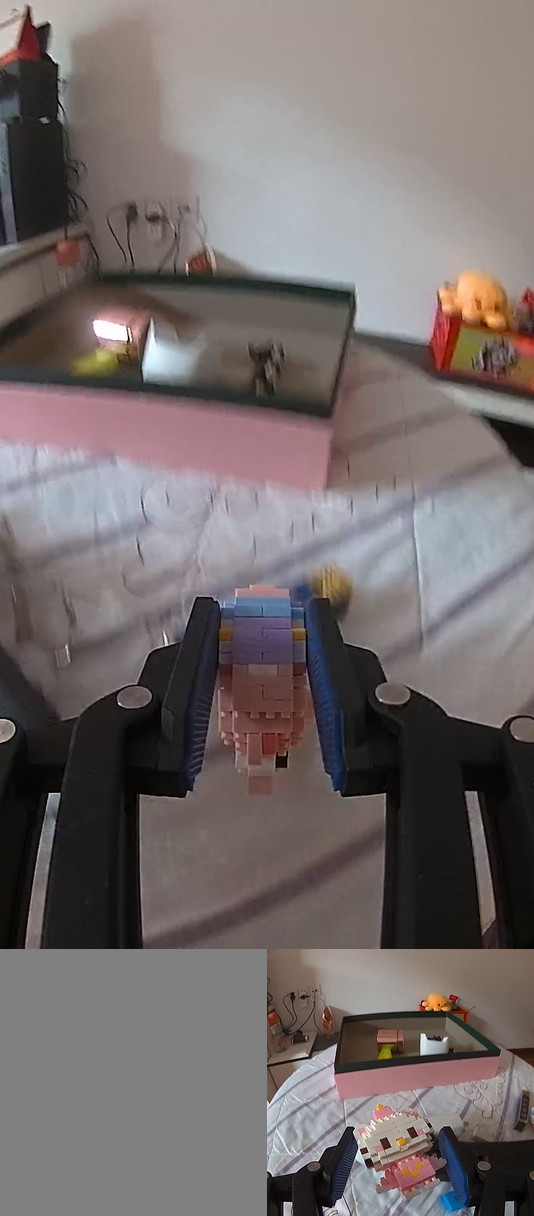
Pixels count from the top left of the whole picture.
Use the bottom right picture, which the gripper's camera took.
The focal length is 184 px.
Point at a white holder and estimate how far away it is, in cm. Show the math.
Pixel: (434, 1045)
Edge pixels: (419, 1044), (448, 1044)
Apparent span = 448 - 419 = 29 px
Real span ≈ 5.1 cm
Distance from the camera = focal length * real span / apparent span = 184 * 5.1 / 29 = 32.4 cm
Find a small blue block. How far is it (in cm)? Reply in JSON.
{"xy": [451, 1203], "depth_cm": 14.0}
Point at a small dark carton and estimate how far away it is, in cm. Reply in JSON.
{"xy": [523, 1111], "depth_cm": 21.9}
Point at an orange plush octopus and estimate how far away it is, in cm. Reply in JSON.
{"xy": [435, 1002], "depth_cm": 116.7}
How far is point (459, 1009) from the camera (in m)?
1.301
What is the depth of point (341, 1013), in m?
1.239
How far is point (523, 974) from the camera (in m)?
1.303
